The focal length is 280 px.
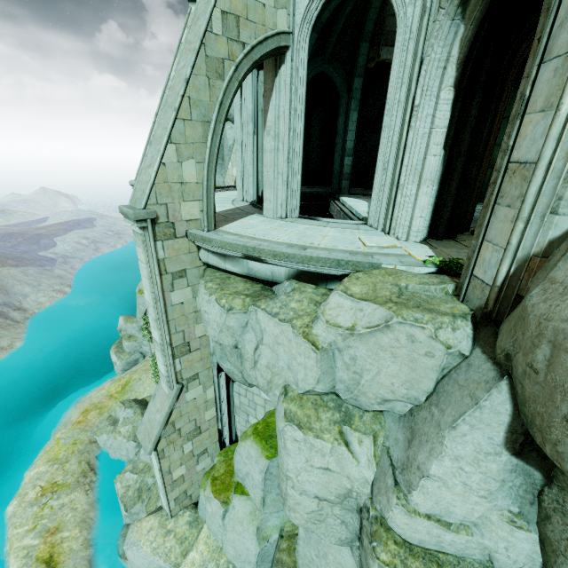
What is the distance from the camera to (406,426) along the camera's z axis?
409 centimetres

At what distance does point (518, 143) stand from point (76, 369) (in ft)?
119

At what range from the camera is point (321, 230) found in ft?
25.0

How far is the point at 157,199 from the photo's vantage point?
6.09 meters

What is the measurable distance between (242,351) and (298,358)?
1.66 m

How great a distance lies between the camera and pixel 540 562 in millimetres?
2953

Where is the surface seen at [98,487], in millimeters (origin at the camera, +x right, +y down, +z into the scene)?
(-10216, 11245, 15680)

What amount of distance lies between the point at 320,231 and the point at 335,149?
999cm

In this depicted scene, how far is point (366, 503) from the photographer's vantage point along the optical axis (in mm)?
4168

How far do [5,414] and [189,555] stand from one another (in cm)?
2459

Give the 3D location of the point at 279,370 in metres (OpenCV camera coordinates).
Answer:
(-0.09, 1.58, 5.18)

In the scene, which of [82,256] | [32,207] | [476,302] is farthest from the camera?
[32,207]

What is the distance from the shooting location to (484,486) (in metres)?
3.20

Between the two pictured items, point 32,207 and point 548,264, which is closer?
point 548,264

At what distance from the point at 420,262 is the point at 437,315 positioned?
84.4 inches

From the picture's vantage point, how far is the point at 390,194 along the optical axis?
729 centimetres

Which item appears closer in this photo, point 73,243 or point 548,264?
point 548,264

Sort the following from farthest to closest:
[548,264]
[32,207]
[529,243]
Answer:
[32,207] > [529,243] > [548,264]

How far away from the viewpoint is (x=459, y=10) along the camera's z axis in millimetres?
4926

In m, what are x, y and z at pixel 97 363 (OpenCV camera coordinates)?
(-19.43, 8.26, 29.53)

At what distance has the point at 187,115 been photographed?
5.98 metres

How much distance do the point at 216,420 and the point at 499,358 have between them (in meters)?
8.91

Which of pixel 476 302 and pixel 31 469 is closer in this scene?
pixel 476 302
